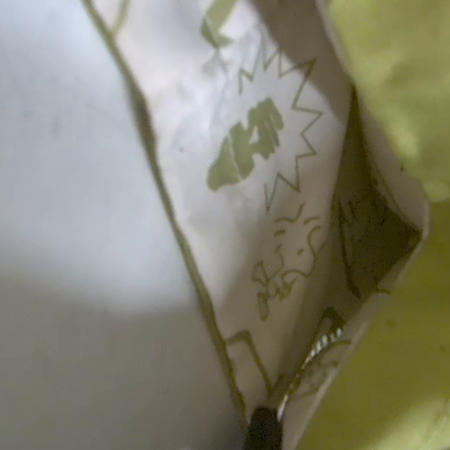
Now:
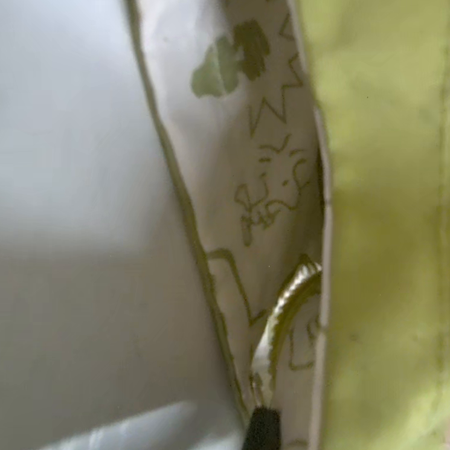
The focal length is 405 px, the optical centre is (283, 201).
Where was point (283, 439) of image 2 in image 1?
on the gripper
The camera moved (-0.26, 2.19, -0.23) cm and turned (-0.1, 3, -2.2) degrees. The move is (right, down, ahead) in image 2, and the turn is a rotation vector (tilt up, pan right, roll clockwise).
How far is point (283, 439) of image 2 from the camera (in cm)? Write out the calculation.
Match in image 1: it moves with the camera, so can't triangulate
Depth by eye ≈ 8.2 cm
